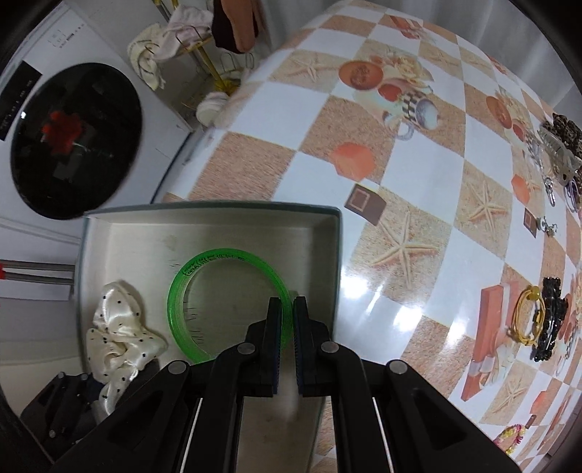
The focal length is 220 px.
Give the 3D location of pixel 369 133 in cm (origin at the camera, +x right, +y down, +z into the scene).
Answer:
(6.4, -8.7, 14.6)

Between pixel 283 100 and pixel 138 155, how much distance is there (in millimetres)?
752

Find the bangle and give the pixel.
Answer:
(182,287)

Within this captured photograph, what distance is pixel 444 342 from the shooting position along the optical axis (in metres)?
0.12

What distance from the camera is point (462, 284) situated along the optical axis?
0.394 ft

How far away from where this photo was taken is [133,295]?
15.4 cm

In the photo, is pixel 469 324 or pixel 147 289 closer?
pixel 469 324

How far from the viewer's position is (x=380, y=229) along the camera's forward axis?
13.6 centimetres

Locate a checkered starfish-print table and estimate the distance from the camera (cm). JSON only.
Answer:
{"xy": [418, 182], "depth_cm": 13.6}

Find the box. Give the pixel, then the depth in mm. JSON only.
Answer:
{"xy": [211, 218], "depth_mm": 138}

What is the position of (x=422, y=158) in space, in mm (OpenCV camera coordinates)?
(104, -68, 137)

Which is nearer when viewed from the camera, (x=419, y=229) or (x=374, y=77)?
(x=419, y=229)

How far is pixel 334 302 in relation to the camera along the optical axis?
0.12 m

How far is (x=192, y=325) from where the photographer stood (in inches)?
5.48

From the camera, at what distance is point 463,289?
119 mm

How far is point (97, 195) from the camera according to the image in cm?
54.4

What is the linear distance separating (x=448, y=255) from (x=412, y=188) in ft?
0.18

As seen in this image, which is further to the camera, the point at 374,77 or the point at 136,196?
the point at 136,196

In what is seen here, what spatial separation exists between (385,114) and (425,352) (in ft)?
0.60
